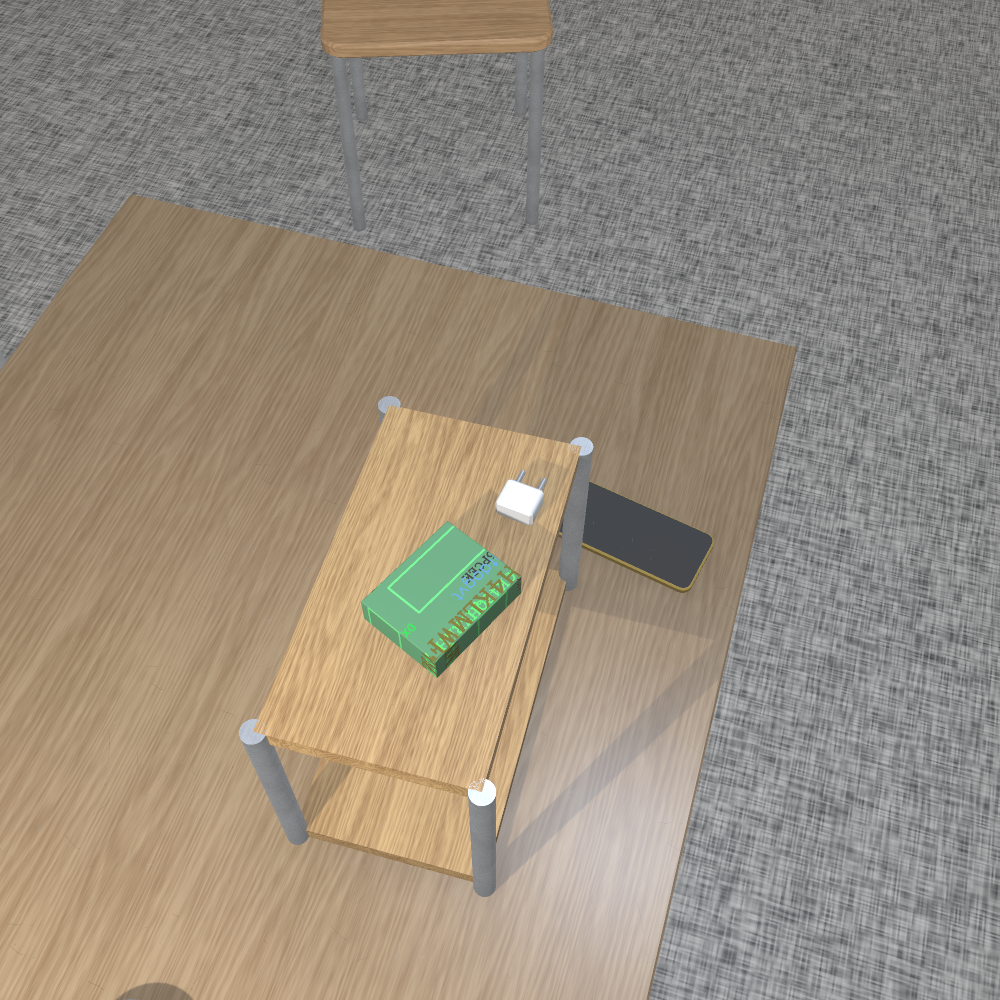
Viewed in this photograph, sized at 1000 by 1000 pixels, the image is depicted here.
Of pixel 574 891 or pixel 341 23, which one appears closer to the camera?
pixel 574 891

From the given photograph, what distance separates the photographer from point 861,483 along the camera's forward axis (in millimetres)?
2126

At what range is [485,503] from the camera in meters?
0.93

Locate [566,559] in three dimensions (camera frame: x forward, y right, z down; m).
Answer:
(1.095, 0.064, 0.057)

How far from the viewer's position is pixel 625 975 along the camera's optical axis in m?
0.94

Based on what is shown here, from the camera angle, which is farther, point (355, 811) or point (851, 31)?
point (851, 31)

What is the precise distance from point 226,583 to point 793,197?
1.87 metres

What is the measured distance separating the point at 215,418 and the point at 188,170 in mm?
1558

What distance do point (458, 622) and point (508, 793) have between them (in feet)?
0.81

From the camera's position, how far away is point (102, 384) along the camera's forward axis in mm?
1292

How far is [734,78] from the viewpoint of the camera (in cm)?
281.4

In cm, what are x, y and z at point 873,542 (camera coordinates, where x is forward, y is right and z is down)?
(205.3, 67.3, 7.7)

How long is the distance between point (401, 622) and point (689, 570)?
0.41 m

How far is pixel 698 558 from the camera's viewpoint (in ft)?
3.79

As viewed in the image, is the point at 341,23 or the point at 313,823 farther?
the point at 341,23

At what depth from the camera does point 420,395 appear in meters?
1.28

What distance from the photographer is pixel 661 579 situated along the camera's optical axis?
1141mm

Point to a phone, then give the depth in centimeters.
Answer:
(643,539), 116.7 centimeters
